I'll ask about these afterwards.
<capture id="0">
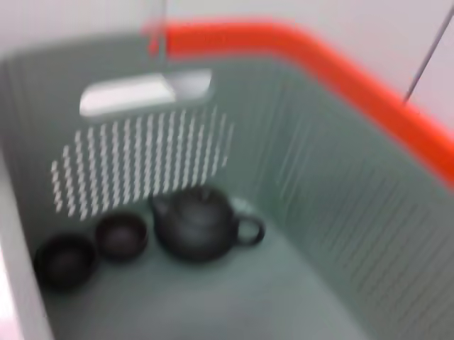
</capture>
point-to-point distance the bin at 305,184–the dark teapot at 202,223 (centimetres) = 10.2
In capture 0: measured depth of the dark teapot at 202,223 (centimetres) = 37.7
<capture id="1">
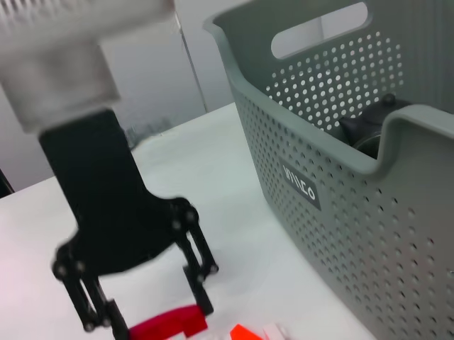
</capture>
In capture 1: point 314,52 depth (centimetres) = 44.6
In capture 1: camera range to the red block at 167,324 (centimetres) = 29.7
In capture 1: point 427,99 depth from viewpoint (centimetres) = 48.8
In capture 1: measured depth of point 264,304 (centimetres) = 35.0
